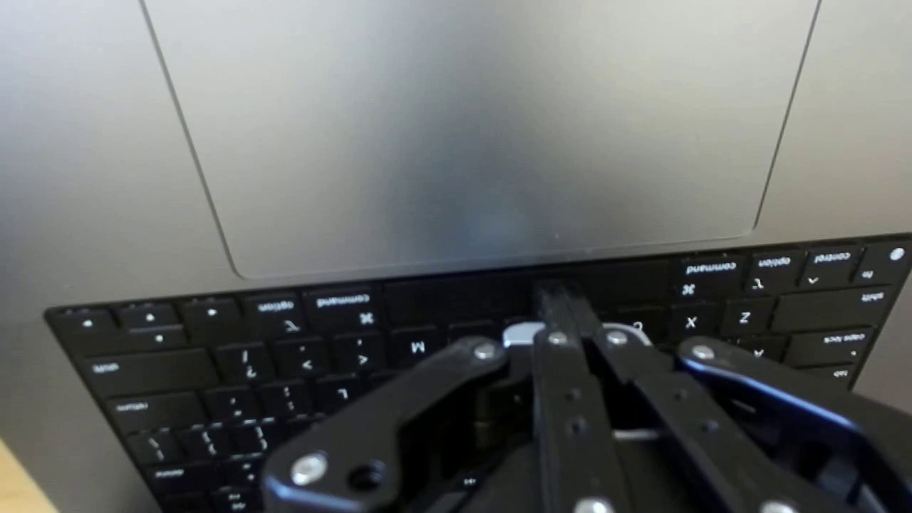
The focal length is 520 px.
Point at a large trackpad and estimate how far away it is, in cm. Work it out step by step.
Position in the image: (425, 134)
Opposite edges: (192, 138), (776, 138)
Size in the image = 776 − 192 = 584 px
Real size ≈ 15.9 cm
Depth = focal length × real size / size in the image = 520 × 15.9 / 584 = 14.2 cm
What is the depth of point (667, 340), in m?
0.186
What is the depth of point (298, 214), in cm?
14.9
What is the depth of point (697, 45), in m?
0.132
